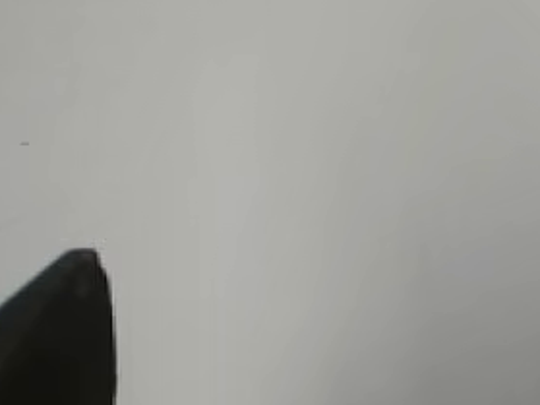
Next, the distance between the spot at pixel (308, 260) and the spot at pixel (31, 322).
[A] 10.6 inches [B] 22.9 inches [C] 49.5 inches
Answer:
A
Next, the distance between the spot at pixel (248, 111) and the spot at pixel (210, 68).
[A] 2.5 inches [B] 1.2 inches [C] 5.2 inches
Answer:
B
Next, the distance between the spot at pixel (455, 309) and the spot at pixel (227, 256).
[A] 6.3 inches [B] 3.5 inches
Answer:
B
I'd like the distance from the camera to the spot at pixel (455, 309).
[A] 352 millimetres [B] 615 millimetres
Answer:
A
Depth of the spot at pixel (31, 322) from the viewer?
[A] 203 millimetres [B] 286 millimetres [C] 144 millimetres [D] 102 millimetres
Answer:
D
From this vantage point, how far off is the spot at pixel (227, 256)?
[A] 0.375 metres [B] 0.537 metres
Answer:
A
